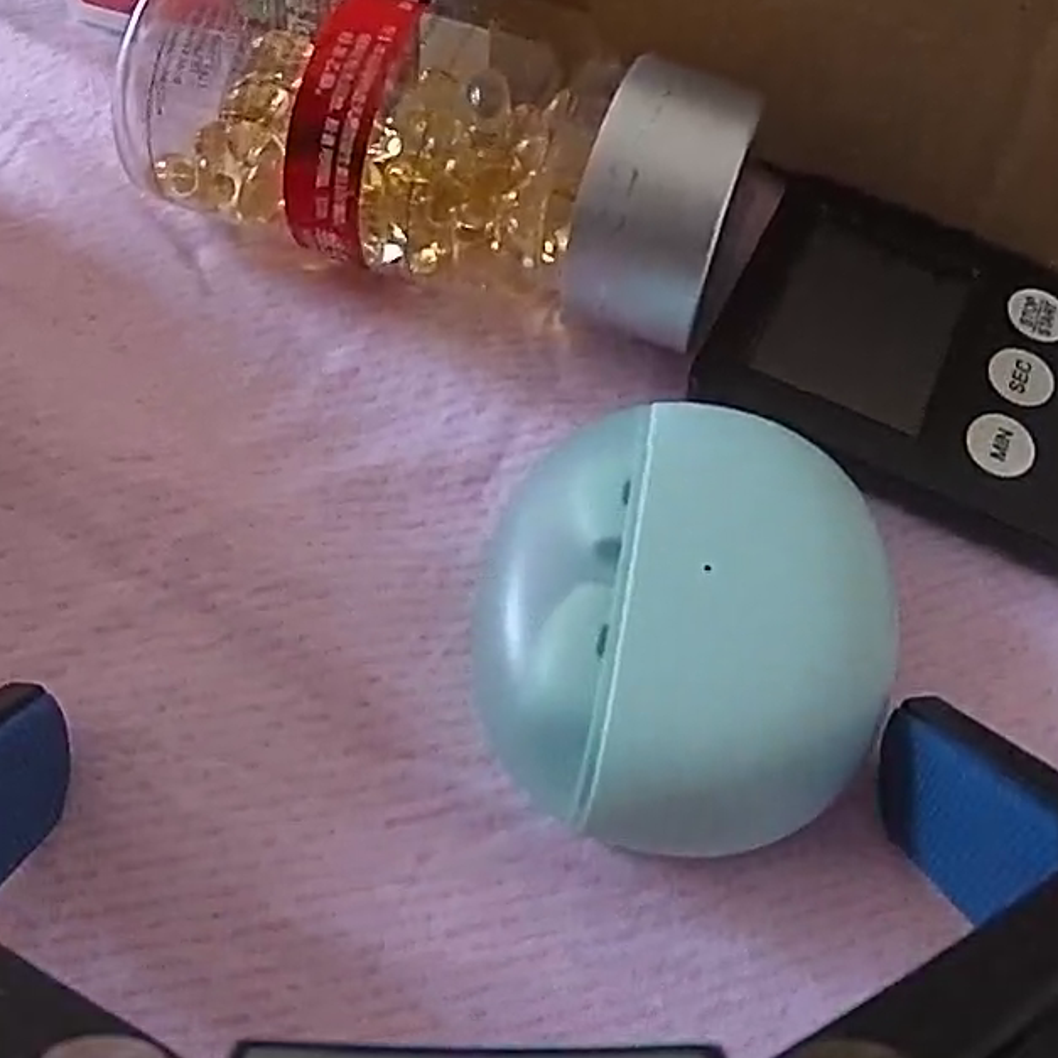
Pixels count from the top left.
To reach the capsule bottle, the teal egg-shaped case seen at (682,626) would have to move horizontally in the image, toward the left.
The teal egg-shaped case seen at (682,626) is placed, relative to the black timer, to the left in this shot.
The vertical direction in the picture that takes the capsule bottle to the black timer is down.
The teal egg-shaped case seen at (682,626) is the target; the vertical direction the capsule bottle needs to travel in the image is down.
